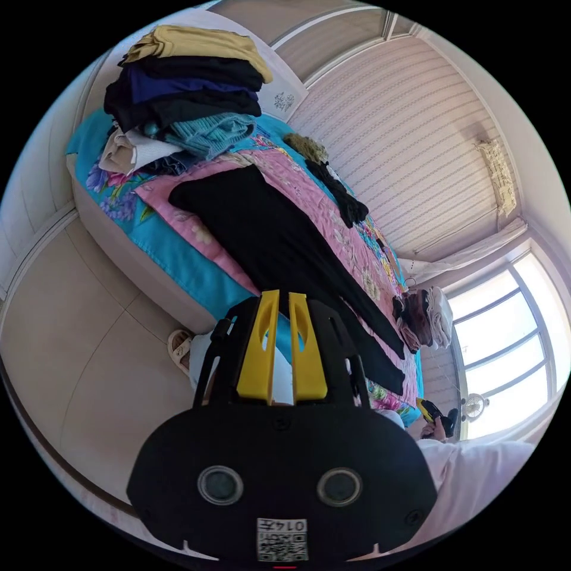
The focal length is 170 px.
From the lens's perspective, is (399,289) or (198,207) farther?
(399,289)

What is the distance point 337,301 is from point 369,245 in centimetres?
86.8

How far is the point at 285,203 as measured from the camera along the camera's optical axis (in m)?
0.44

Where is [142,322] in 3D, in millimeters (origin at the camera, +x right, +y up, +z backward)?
(-608, -126, -535)

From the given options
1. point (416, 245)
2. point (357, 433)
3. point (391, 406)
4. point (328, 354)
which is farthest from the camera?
point (416, 245)

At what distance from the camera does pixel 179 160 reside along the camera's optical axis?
8.82 inches

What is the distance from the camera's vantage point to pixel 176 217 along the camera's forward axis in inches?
9.58

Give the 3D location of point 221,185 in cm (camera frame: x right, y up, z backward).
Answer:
(-14.5, 22.9, -30.5)

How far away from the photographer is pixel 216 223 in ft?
0.89

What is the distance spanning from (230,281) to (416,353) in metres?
1.23

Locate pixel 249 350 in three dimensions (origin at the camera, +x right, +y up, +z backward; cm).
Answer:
(-1.9, -2.8, -7.7)

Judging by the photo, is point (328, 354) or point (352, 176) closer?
point (328, 354)

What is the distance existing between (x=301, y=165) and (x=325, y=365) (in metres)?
1.11

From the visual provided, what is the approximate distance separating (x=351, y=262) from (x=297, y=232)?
37.4 centimetres

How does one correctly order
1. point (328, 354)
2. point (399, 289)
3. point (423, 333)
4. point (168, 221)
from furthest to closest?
1. point (399, 289)
2. point (423, 333)
3. point (168, 221)
4. point (328, 354)

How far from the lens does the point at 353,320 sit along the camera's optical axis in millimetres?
481

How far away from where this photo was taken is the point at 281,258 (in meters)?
0.35

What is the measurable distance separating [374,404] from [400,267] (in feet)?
6.50

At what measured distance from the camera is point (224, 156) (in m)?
0.38

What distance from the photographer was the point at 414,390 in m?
0.76

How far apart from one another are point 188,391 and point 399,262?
8.388 feet

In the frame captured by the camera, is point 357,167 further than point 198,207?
Yes

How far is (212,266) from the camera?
288 millimetres
